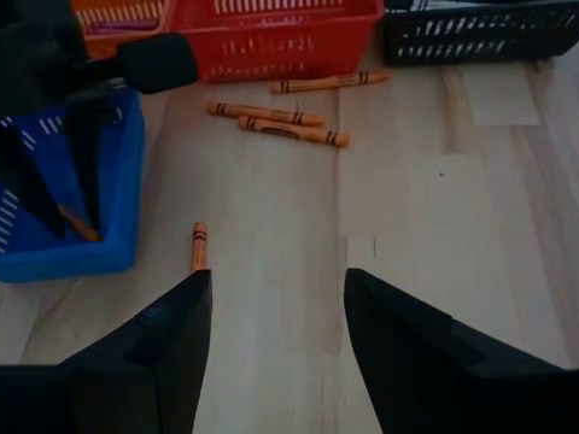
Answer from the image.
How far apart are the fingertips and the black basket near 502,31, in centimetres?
about 27.3 centimetres

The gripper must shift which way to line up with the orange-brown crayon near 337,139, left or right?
right

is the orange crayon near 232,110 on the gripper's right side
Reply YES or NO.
NO

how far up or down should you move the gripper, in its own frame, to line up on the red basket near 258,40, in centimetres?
up by 7.7 centimetres

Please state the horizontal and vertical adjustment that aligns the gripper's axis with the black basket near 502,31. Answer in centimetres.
right by 16.8 centimetres, then up by 8.2 centimetres

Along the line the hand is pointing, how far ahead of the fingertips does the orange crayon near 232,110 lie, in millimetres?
about 214 millimetres

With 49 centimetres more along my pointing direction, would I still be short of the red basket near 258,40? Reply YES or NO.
NO

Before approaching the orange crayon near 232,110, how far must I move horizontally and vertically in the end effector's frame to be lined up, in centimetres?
left by 1.9 centimetres, then up by 2.7 centimetres

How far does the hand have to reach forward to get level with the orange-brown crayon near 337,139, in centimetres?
about 17.9 centimetres

